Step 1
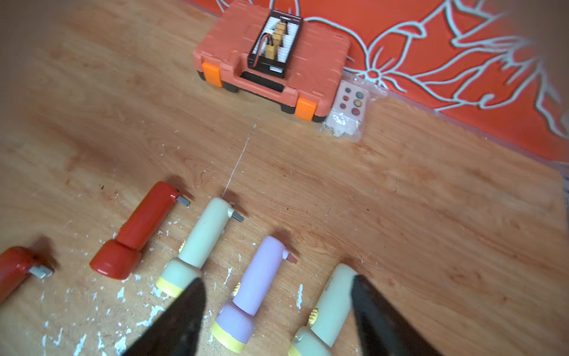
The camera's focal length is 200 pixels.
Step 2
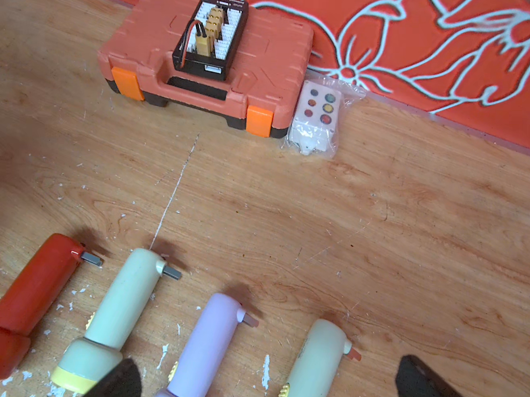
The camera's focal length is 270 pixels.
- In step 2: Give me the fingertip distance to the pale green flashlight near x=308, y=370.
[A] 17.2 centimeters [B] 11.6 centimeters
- A
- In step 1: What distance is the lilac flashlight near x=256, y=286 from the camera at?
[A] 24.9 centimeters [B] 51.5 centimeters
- A
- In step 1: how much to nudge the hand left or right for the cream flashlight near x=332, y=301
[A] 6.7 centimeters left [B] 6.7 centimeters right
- B
